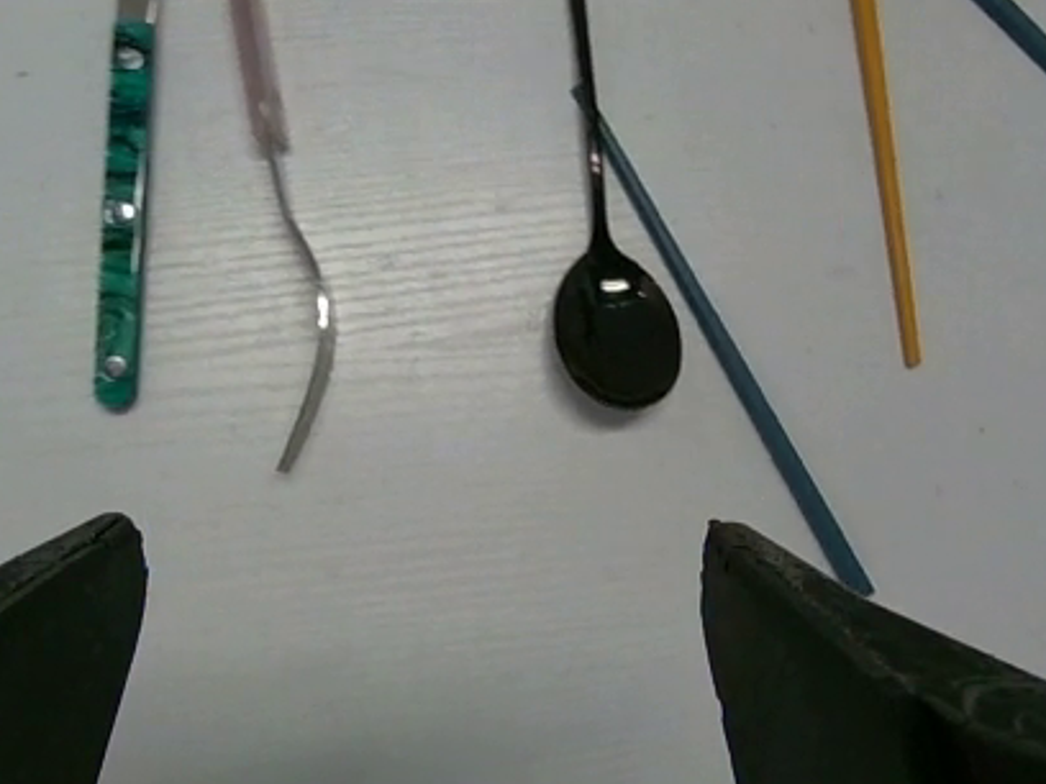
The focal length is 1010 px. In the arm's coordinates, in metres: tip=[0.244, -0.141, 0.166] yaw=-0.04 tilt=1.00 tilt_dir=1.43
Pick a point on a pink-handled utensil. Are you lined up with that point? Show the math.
Pink-handled utensil: pixel (273, 149)
Spot straight below the gripper: (364, 537)
Gap right in the image ≈ -0.030 m
Gap up in the image ≈ 0.117 m
Image right, in the arm's axes = (cos(yaw), sin(yaw)) = (cos(-0.04), sin(-0.04)) = (0.999, -0.040)
Image up, in the arm's axes = (-sin(yaw), cos(yaw)) = (0.040, 0.999)
Move = gap right × image right + gap up × image up = -0.030 × (0.999, -0.040) + 0.117 × (0.040, 0.999) = (-0.025, 0.118) m
New position = tip + move = (0.244, -0.141) + (-0.025, 0.118) = (0.219, -0.023) m
Distance to move = √((-0.025)² + 0.118²) = 0.121 m
Lined up (within 0.02 m)? 0.121 ≥ 0.02, so no
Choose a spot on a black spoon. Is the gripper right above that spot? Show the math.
Black spoon: pixel (614, 329)
Spot straight below the gripper: (364, 537)
Gap right in the image ≈ 0.073 m
Gap up in the image ≈ 0.062 m
Image right, in the arm's axes = (cos(yaw), sin(yaw)) = (cos(-0.04), sin(-0.04)) = (0.999, -0.040)
Image up, in the arm's axes = (-sin(yaw), cos(yaw)) = (0.040, 0.999)
Move = gap right × image right + gap up × image up = 0.073 × (0.999, -0.040) + 0.062 × (0.040, 0.999) = (0.075, 0.059) m
New position = tip + move = (0.244, -0.141) + (0.075, 0.059) = (0.319, -0.082) m
Distance to move = √(0.075² + 0.059²) = 0.095 m
Lined up (within 0.02 m)? 0.095 ≥ 0.02, so no
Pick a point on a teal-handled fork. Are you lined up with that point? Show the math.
Teal-handled fork: pixel (124, 213)
Spot straight below the gripper: (364, 537)
Gap right in the image ≈ -0.072 m
Gap up in the image ≈ 0.094 m
Image right, in the arm's axes = (cos(yaw), sin(yaw)) = (cos(-0.04), sin(-0.04)) = (0.999, -0.040)
Image up, in the arm's axes = (-sin(yaw), cos(yaw)) = (0.040, 0.999)
Move = gap right × image right + gap up × image up = -0.072 × (0.999, -0.040) + 0.094 × (0.040, 0.999) = (-0.068, 0.097) m
New position = tip + move = (0.244, -0.141) + (-0.068, 0.097) = (0.176, -0.044) m
Distance to move = √((-0.068)² + 0.097²) = 0.118 m
Lined up (within 0.02 m)? 0.118 ≥ 0.02, so no
